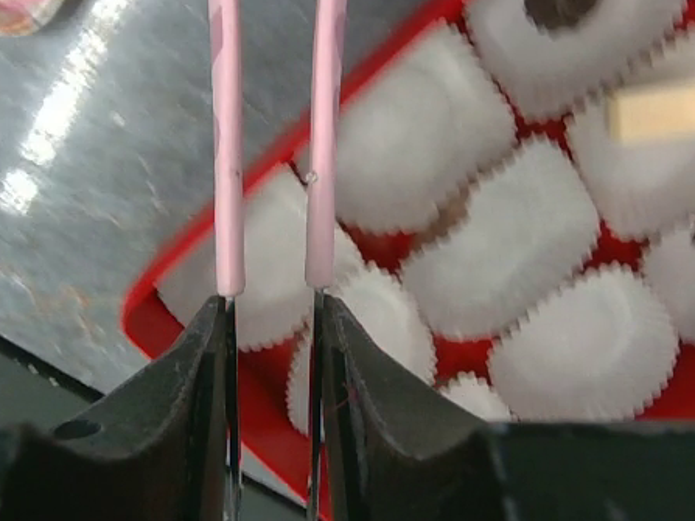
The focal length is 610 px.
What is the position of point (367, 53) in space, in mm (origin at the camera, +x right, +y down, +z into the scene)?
(8, -86, 249)

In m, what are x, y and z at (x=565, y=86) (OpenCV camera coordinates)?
(0.086, -0.069, 0.247)

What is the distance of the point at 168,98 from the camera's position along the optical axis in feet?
0.818

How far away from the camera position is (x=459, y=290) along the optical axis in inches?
10.99

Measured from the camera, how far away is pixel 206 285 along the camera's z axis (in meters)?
0.270

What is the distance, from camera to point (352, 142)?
0.837 ft

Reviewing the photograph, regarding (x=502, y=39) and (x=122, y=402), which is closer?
(x=122, y=402)

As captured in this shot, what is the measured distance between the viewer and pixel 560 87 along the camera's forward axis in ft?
0.810

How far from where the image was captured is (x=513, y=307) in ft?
0.898

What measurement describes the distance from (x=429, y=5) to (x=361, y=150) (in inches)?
2.46

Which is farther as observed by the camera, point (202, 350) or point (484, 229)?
point (484, 229)

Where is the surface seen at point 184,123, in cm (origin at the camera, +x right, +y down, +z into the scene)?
(-7.0, -5.9, 25.3)

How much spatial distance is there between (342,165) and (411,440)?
0.653 feet

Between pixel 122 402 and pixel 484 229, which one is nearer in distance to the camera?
pixel 122 402

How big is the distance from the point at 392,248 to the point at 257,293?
0.064 m

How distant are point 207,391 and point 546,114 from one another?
0.198 meters

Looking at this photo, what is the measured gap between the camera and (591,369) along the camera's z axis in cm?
30.0

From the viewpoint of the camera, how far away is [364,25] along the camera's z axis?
9.67 inches

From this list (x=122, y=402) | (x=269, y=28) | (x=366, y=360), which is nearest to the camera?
(x=122, y=402)

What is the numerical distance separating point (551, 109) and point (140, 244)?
0.184 metres

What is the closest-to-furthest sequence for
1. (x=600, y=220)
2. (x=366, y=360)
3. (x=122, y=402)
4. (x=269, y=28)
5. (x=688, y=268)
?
(x=122, y=402) < (x=366, y=360) < (x=269, y=28) < (x=600, y=220) < (x=688, y=268)

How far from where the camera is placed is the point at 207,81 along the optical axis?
0.814ft

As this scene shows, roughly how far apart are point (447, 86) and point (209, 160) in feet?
0.345
